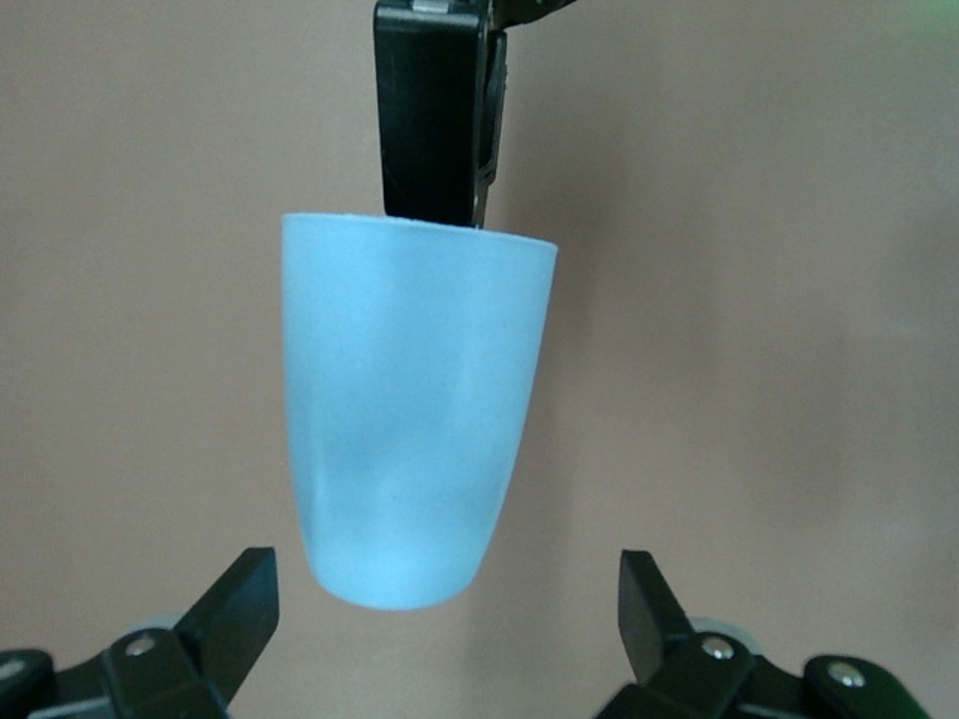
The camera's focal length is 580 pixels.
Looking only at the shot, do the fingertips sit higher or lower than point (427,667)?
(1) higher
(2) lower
1
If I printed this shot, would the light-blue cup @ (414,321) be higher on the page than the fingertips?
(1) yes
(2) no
1
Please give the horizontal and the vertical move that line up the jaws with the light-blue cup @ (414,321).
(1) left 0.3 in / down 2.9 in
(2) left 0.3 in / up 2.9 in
2
